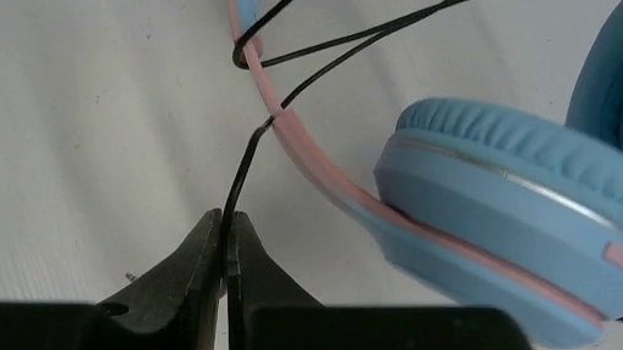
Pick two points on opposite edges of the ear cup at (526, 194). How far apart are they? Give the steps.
True size ≈ 3.6 cm
Edge pixels: (496, 254), (562, 126)
Apparent size = √((562 − 496)² + (254 − 126)²) = 144 px
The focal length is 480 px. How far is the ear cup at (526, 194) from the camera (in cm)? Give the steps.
Distance = focal length × true size ÷ apparent size = 480 × 3.6 ÷ 144 = 12.0 cm
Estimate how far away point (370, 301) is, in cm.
31.7
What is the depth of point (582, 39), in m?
0.391
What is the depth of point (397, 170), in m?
0.140
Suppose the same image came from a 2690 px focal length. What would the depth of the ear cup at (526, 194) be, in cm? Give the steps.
Distance = focal length × true size ÷ apparent size = 2690 × 3.6 ÷ 144 = 67.2 cm
